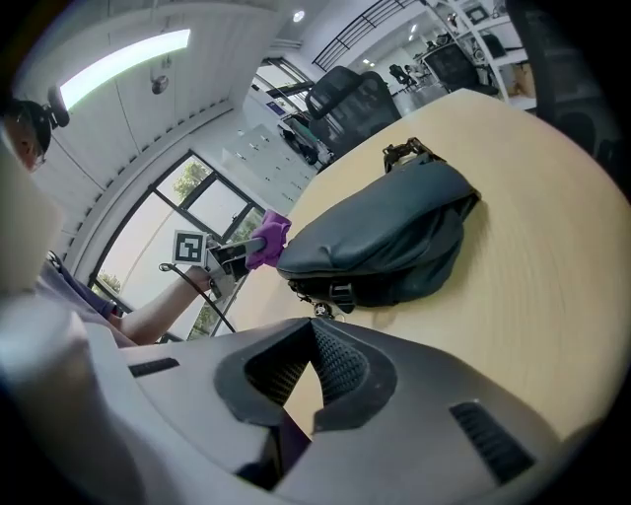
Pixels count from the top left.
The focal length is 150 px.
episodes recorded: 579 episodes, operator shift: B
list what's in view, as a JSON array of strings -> ["dark bag", "wooden table", "office chairs", "windows", "ceiling light", "person's arm", "purple gripper fingers", "black and white square marker", "shelves", "robot gripper"]
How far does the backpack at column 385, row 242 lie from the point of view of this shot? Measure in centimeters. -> ~10.7cm
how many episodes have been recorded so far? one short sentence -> 579 episodes have been recorded so far.
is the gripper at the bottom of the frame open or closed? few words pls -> Open, nothing held
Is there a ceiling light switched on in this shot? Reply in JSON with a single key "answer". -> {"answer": "yes"}
